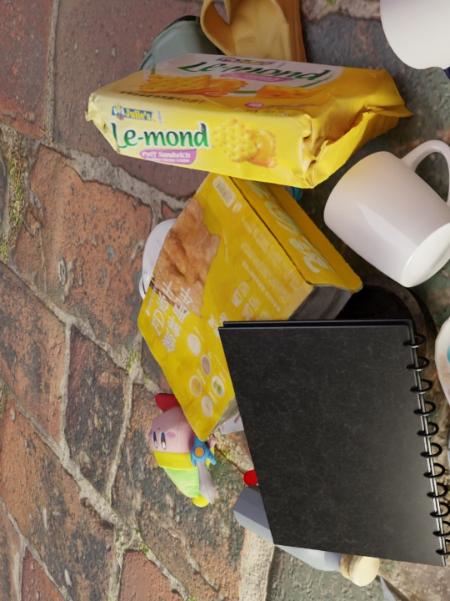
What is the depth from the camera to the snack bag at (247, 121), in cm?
65.7
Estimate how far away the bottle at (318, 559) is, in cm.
76.2
